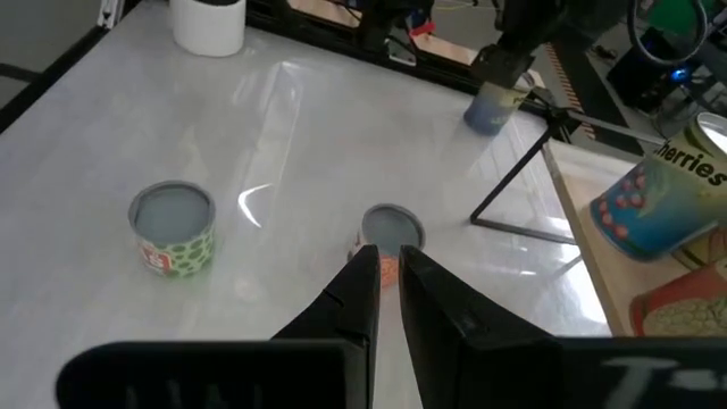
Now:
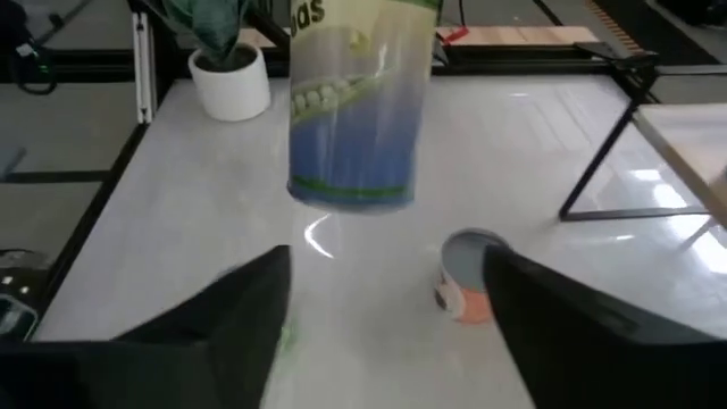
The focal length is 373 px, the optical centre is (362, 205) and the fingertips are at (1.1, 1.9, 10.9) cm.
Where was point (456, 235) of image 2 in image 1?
[379, 207]
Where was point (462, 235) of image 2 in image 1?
[385, 208]
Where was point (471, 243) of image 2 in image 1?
[390, 216]
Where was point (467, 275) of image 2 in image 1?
[381, 242]
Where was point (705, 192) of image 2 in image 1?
[577, 225]
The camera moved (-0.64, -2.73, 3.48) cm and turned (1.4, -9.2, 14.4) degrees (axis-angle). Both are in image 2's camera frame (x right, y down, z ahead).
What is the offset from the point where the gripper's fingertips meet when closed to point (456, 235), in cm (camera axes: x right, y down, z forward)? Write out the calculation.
In image 1: (379, 207)
Lens distortion: small
With the camera's turn undone = (379, 207) rotated by (-1.4, 9.2, -14.4) degrees = (440, 204)
Disparity in y = 204 - 235 = -31 px
Pixels from centre = 204 - 205 = -1 px
Depth = (focal length * move down - pixels from centre * move ahead) / disparity = (373 * (-2.73) - (-1) * 3.48) / (-31) = (-1018.29 - (-3.48)) / (-31) = -1014.81 / (-31) = 32.7 cm
Right of the camera = (x - centre x) * depth / focal length = (456 - 362) * 32.7 / 373 = 8.2 cm
Down from the camera = (y - centre y) * depth / focal length = (235 - 205) * 32.7 / 373 = 2.6 cm
From the fingertips = (right, down, depth) - fingertips = (8.2, 2.6, 32.7) - (1.1, 1.9, 10.9) = (7.1, 0.7, 21.8) cm
Between the fingers? no
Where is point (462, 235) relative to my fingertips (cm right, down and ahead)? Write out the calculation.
In image 1: (385, 208)
Lens distortion: small
With the camera's turn undone = (385, 208) rotated by (-1.4, 9.2, -14.4) degrees = (447, 204)
Disparity in y = 204 - 235 = -31 px
Pixels from centre = 204 - 205 = -1 px
Depth = (focal length * move down - pixels from centre * move ahead) / disparity = (373 * (-2.73) - (-1) * 3.48) / (-31) = (-1018.29 - (-3.48)) / (-31) = -1014.81 / (-31) = 32.7 cm
Right of the camera = (x - centre x) * depth / focal length = (462 - 362) * 32.7 / 373 = 8.8 cm
Down from the camera = (y - centre y) * depth / focal length = (235 - 205) * 32.7 / 373 = 2.6 cm
From the fingertips = (right, down, depth) - fingertips = (8.8, 2.6, 32.7) - (1.1, 1.9, 10.9) = (7.7, 0.7, 21.8) cm
Between the fingers? no
